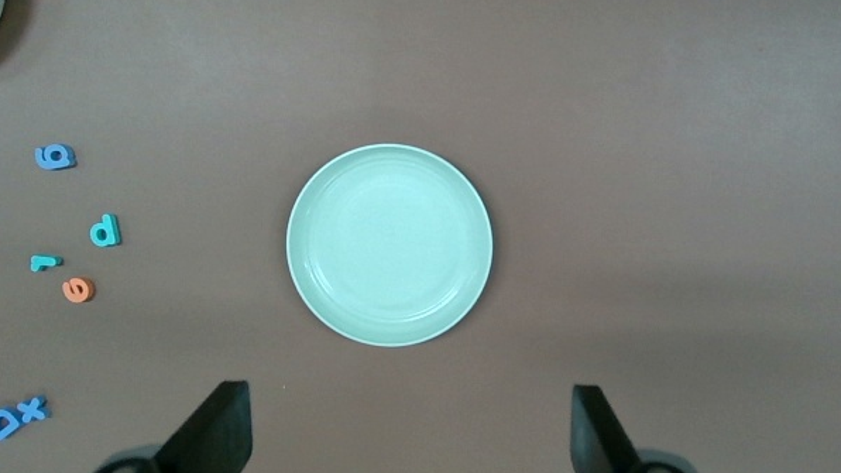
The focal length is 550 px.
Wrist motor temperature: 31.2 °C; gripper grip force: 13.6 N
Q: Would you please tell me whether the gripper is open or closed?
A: It is open.
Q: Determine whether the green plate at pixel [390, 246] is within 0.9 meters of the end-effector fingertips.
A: Yes.
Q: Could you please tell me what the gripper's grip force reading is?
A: The gripper's grip force reading is 13.6 N.
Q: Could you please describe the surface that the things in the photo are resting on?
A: They are resting on a plain, smooth, greyish-brown surface.
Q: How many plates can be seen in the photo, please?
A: Just one plate.
